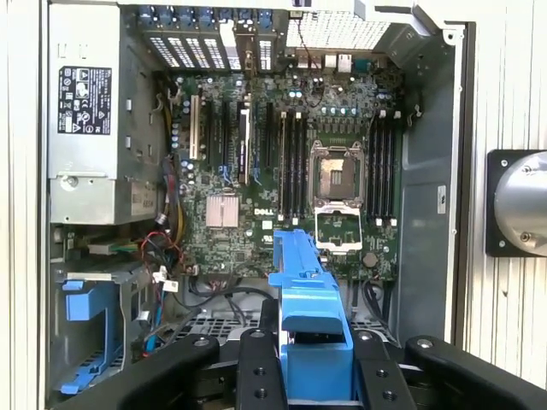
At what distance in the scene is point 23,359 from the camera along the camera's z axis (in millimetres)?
327

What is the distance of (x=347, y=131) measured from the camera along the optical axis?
47.5 cm

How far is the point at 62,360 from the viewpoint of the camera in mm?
356

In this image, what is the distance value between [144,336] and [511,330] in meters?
0.536

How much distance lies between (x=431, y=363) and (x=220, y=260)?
0.398 meters

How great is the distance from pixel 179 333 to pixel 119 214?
0.182m

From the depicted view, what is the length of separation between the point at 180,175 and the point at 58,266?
19.1cm

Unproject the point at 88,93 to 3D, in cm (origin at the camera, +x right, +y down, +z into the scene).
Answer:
(-17.8, -11.2, 32.3)

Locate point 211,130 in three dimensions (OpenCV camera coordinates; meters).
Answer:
(-0.086, -0.111, 0.472)

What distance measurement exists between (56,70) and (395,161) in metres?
0.418

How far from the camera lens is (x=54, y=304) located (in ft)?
1.112

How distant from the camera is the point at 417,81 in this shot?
436mm

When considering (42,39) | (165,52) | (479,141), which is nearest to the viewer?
(42,39)

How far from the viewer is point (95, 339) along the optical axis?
408 millimetres

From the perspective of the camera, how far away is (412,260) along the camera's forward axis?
17.34 inches

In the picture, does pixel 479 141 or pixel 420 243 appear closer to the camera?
pixel 420 243

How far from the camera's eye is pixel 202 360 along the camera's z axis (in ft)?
0.336

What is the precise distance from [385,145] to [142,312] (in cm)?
38.7

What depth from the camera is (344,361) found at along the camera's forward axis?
10.3cm

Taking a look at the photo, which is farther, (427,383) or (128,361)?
(128,361)

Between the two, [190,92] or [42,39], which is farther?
[190,92]

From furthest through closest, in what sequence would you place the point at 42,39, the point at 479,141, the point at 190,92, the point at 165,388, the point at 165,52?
the point at 479,141 > the point at 190,92 > the point at 165,52 > the point at 42,39 > the point at 165,388

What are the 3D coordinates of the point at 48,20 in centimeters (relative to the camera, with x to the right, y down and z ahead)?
(-21.5, -18.1, 32.0)
